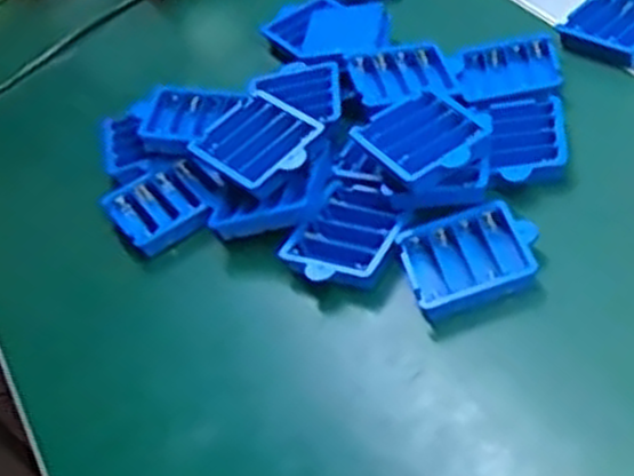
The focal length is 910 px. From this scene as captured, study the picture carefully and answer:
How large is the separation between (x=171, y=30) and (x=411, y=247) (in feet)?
1.30

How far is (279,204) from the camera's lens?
56.5cm

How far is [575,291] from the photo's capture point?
0.49 meters

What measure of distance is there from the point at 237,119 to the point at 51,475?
0.24m

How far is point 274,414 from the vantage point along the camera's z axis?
485 mm

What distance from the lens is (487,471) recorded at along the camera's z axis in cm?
43.1

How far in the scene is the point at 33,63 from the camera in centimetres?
81.2

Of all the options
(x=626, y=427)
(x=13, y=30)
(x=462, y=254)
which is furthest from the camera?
(x=13, y=30)

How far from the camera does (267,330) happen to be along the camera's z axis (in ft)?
1.74

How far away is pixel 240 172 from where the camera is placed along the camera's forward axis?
0.57 metres

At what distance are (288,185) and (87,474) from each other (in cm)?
19.6

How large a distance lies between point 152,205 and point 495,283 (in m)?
0.25

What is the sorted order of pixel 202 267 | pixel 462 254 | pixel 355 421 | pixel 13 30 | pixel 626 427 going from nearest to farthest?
1. pixel 626 427
2. pixel 355 421
3. pixel 462 254
4. pixel 202 267
5. pixel 13 30

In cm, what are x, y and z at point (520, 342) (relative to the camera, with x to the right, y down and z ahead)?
(11.1, 5.7, 48.7)

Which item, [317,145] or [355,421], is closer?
[355,421]

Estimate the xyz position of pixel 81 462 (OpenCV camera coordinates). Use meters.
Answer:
(-0.120, 0.117, 0.499)

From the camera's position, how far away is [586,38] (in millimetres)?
635

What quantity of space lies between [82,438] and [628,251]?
0.31 m

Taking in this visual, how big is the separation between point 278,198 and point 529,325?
0.17 metres

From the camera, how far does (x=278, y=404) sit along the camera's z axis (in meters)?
0.49

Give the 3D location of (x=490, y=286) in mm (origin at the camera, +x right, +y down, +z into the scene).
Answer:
(95, 27, 495)

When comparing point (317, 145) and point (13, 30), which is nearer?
point (317, 145)

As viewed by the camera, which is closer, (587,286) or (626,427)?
(626,427)
